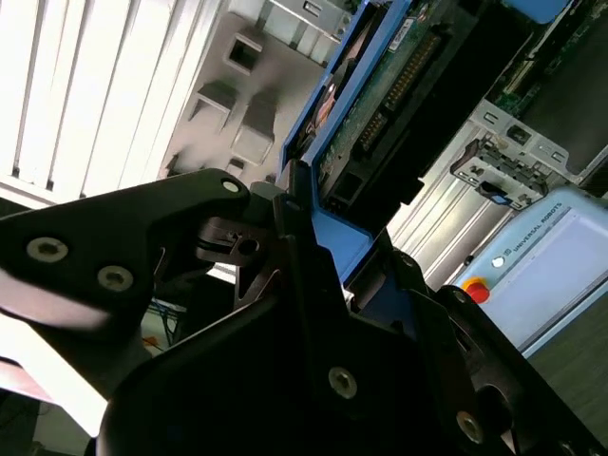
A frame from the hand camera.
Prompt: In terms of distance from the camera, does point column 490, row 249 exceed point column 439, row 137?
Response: yep

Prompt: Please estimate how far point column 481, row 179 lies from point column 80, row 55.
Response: 16.8 inches

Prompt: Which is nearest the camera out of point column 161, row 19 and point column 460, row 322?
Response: point column 460, row 322

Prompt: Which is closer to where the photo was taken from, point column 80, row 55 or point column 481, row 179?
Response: point column 481, row 179

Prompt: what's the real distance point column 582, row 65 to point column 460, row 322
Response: 15.7 inches

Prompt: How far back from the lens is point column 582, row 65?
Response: 14.7 inches

